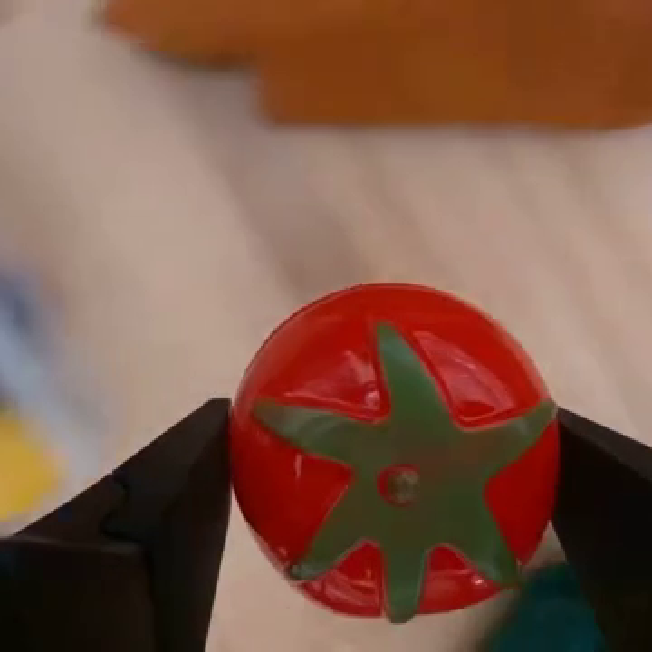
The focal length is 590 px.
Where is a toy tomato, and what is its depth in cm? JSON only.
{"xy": [395, 431], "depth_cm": 8.0}
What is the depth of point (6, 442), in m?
0.210
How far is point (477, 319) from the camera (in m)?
0.087
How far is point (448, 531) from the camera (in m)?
0.083
